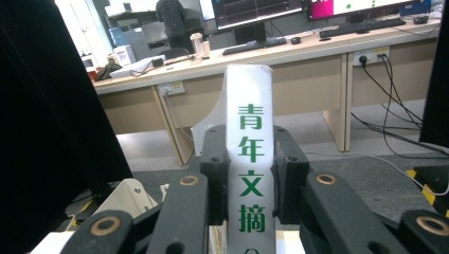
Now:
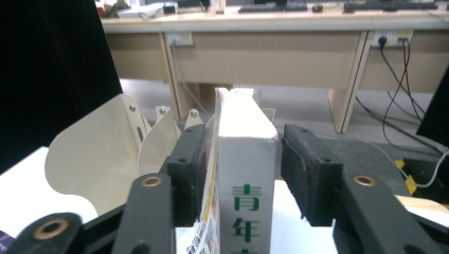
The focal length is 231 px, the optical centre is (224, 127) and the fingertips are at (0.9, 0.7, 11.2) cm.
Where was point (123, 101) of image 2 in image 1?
[128, 185]
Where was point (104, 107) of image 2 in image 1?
[112, 194]
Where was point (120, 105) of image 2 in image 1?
[125, 189]
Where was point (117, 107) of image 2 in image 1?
[122, 191]
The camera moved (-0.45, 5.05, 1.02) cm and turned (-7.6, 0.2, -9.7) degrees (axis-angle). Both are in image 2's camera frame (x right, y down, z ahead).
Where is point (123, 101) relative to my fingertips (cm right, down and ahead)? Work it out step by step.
In image 1: (128, 185)
Lens distortion: small
Without the rotation = (128, 185) rotated by (7.6, -0.2, 9.7) degrees = (123, 137)
Parallax in y = 137 - 101 = 36 px
Pixels from centre = 137 - 127 = 10 px
Depth = (focal length · move down - pixels from centre · move ahead) / parallax = (231 · 5.05 - 10 · 1.02) / 36 = (1166.55 - 10.2) / 36 = 1156.35 / 36 = 32.1 cm
Right of the camera = (x - centre x) · depth / focal length = (123 - 224) · 32.1 / 231 = -14.0 cm
Down from the camera = (y - centre y) · depth / focal length = (101 - 127) · 32.1 / 231 = -3.6 cm
From the fingertips = (right, down, depth) - fingertips = (-14.0, -3.6, 32.1) - (0.9, 0.7, 11.2) = (-14.9, -4.3, 20.9) cm
Between the fingers? no
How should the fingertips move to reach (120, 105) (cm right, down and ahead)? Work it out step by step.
In image 1: (125, 189)
Lens distortion: small
Without the rotation = (125, 189) rotated by (7.6, -0.2, 9.7) degrees = (120, 140)
Parallax in y = 140 - 105 = 35 px
Pixels from centre = 140 - 127 = 13 px
Depth = (focal length · move down - pixels from centre · move ahead) / parallax = (231 · 5.05 - 13 · 1.02) / 35 = (1166.55 - 13.26) / 35 = 1153.29 / 35 = 33.0 cm
Right of the camera = (x - centre x) · depth / focal length = (120 - 224) · 33.0 / 231 = -14.9 cm
Down from the camera = (y - centre y) · depth / focal length = (105 - 127) · 33.0 / 231 = -3.1 cm
From the fingertips = (right, down, depth) - fingertips = (-14.9, -3.1, 33.0) - (0.9, 0.7, 11.2) = (-15.8, -3.8, 21.8) cm
Between the fingers? no
